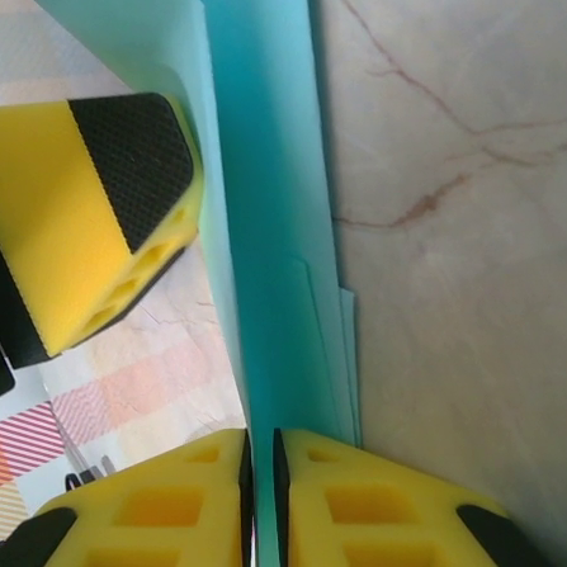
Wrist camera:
Q: Describe the move, relative to the hand, that would put the fingertips at the paper located at (268, 213). A rough figure will do. Use a full sentence.
A: The gripper-frame move from the fingertips to the paper located at (268, 213) is 0 cm right, 5 cm up and 1 cm forward.
